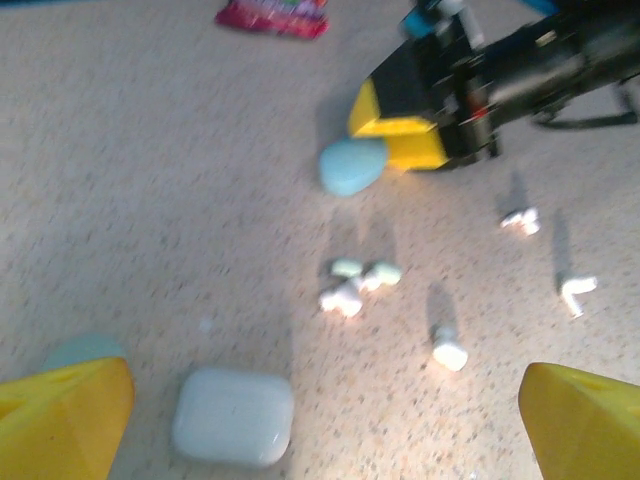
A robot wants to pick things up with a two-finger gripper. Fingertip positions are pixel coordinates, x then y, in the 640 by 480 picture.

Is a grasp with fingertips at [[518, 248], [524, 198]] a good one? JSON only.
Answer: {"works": true}

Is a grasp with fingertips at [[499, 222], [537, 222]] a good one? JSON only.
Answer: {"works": true}

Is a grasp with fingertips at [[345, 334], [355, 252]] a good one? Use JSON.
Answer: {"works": true}

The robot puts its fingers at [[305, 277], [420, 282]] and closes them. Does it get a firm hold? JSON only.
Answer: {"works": true}

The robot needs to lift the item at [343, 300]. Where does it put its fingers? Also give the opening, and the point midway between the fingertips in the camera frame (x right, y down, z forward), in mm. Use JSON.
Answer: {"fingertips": [[337, 349], [380, 242]], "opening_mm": 90, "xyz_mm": [28, 35, 265]}

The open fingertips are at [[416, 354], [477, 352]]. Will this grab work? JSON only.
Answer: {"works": true}

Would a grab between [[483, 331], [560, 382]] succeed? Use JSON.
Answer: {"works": false, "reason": "misses"}

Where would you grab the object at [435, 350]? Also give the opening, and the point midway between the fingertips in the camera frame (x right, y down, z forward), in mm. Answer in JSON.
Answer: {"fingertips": [[410, 324], [484, 379]], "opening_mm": 55, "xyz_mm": [81, 72, 249]}

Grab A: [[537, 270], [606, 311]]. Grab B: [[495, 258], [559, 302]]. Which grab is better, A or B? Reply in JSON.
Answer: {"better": "A", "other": "misses"}

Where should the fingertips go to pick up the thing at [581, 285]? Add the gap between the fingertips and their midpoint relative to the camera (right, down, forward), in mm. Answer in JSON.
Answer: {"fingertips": [[538, 290], [605, 289]], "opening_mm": 58, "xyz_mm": [190, 38, 290]}

